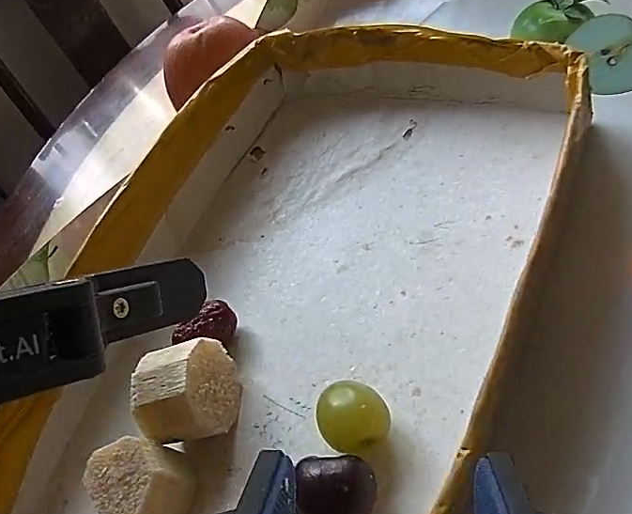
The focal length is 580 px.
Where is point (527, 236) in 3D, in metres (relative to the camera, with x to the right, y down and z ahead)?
(0.084, -0.009, 0.220)

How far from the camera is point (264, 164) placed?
0.311 metres

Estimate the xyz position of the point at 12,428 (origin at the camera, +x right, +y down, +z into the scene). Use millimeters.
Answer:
(-136, 71, 223)

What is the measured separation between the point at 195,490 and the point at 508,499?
0.146 meters

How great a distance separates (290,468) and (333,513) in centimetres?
6.5

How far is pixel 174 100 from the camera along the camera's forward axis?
351 mm

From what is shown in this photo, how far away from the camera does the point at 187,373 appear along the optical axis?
20.3 centimetres

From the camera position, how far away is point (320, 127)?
0.312 m

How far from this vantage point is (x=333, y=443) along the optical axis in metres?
0.184

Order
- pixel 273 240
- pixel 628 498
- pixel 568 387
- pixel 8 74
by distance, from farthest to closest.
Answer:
1. pixel 8 74
2. pixel 273 240
3. pixel 568 387
4. pixel 628 498

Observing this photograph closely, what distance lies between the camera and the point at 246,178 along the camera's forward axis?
31.0 centimetres

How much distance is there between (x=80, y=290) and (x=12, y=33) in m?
1.119

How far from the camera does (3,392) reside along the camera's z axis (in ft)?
0.289

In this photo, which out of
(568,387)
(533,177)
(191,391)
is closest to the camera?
(568,387)

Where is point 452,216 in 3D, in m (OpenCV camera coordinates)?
(0.058, -0.018, 0.242)

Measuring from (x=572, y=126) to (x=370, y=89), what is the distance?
0.441ft

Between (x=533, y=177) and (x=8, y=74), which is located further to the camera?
(x=8, y=74)

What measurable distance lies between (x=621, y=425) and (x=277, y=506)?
0.126 meters

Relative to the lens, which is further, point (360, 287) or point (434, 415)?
point (360, 287)

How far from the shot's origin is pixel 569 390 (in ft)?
0.589

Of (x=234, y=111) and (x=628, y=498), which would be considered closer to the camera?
(x=628, y=498)

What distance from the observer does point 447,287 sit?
0.726ft

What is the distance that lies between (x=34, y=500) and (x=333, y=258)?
180mm
